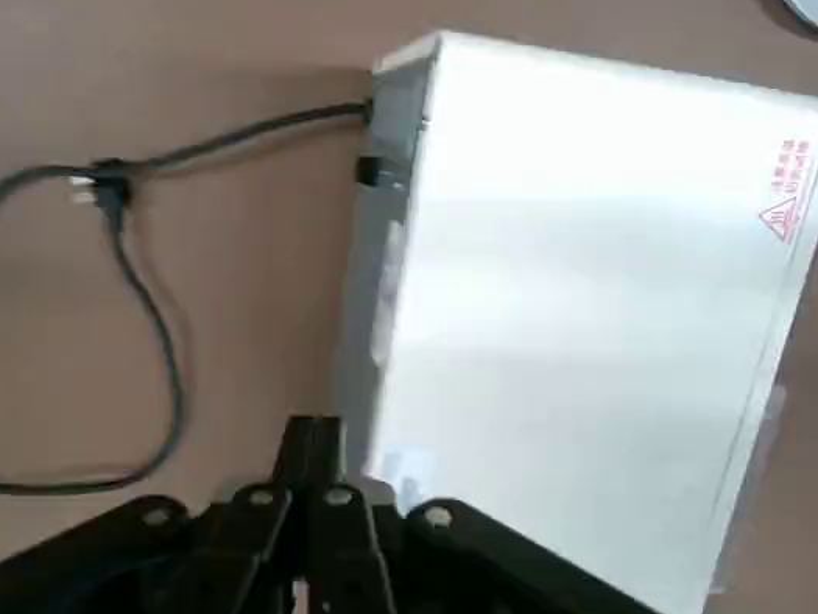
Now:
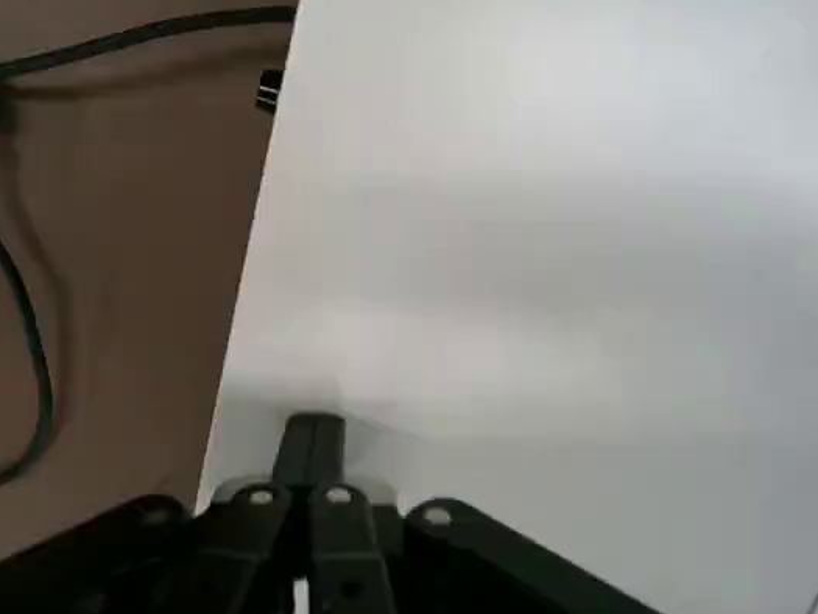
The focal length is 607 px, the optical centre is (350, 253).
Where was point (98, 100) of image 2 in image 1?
[209, 177]
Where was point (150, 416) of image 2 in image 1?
[258, 414]
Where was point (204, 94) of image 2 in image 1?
[287, 165]
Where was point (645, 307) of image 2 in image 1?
[625, 288]
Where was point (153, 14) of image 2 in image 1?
[247, 111]
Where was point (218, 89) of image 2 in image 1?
[298, 161]
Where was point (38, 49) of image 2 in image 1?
[162, 144]
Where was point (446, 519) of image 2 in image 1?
on the gripper
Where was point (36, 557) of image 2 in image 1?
on the gripper
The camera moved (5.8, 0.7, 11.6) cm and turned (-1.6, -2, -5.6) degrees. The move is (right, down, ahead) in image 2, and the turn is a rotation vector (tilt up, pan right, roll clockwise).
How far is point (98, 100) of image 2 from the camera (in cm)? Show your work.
In image 1: (209, 177)
Lens distortion: small
Without the rotation = (209, 177) rotated by (1.6, 2, 5.6) degrees = (239, 148)
Parallax in x = 239 − 98 = 141 px
Pixels from centre = 239 − 350 = -111 px
Depth = (focal length × move right − pixels from centre × move ahead) ÷ parallax = (607 × 5.8 − (-111) × 11.6) ÷ 141 = (3520.6 − (-1287.6)) ÷ 141 = 4808.2 ÷ 141 = 34.1 cm
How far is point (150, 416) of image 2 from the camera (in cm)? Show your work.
In image 1: (258, 414)
Lens distortion: small
Without the rotation = (258, 414) rotated by (1.6, 2, 5.6) degrees = (266, 387)
Parallax in x = 266 − 150 = 116 px
Pixels from centre = 266 − 350 = -84 px
Depth = (focal length × move right − pixels from centre × move ahead) ÷ parallax = (607 × 5.8 − (-84) × 11.6) ÷ 116 = (3520.6 − (-974.4)) ÷ 116 = 4495 ÷ 116 = 38.8 cm
